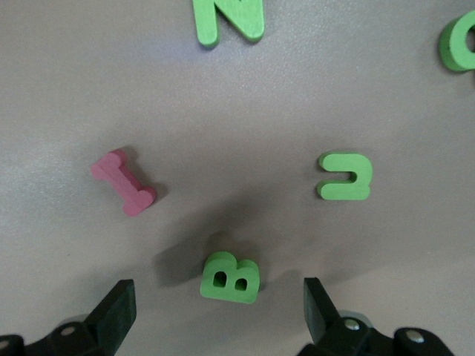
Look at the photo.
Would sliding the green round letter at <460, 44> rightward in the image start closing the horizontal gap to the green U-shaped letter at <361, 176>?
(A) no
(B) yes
A
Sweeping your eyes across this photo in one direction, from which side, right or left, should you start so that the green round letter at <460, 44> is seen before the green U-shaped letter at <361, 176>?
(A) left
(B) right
B
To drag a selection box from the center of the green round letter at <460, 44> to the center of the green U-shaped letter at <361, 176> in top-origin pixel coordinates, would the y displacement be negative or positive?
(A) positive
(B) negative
A
